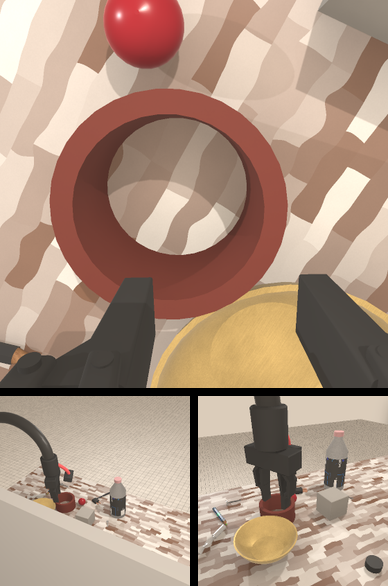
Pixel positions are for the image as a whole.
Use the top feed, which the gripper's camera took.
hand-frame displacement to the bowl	Right 20 millimeters, down 67 millimeters, forward 65 millimeters.
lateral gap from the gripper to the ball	Left 30 millimeters.
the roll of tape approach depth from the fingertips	48 millimeters.
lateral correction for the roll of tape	Left 46 millimeters.
